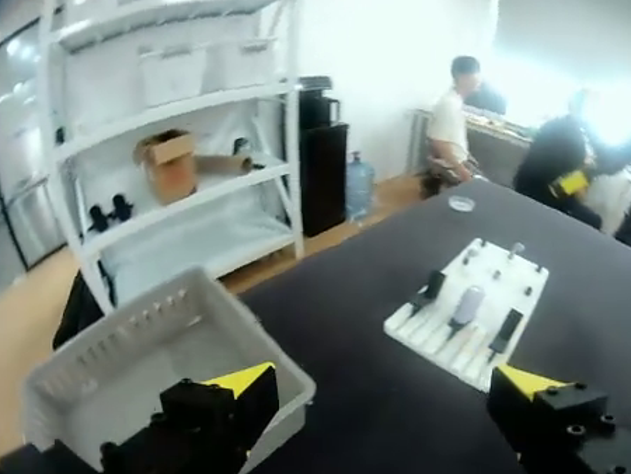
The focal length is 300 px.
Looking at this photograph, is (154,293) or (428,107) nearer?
(154,293)

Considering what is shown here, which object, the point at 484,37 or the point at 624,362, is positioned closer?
the point at 624,362

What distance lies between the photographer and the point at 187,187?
1212 millimetres

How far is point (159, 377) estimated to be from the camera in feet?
1.00

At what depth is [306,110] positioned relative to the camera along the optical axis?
168.9cm

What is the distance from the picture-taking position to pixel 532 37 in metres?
1.72

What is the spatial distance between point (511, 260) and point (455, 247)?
109 mm

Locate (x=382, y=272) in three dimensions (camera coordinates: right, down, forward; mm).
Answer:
(104, 56, 451)

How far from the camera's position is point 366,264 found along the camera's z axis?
1.545 feet

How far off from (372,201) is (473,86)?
111.6 centimetres

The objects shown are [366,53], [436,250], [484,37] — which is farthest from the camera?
[484,37]

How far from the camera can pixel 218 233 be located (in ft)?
5.88

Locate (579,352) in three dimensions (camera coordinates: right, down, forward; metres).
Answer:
(0.351, 0.156, 0.256)

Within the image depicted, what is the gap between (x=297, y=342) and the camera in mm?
347

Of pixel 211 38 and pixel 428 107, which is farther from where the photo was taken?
pixel 428 107

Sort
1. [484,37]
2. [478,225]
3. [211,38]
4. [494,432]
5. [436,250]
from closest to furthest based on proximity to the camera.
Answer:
[494,432]
[436,250]
[478,225]
[211,38]
[484,37]

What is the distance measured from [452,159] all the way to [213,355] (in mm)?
1792

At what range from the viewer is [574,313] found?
31.7 cm

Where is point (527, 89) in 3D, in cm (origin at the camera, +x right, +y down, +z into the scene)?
(186.8, -147.1, 197.9)

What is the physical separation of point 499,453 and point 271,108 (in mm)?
1890

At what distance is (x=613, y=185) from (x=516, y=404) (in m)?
2.58

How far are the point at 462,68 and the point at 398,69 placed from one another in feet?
2.29

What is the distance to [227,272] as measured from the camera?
60.09 inches
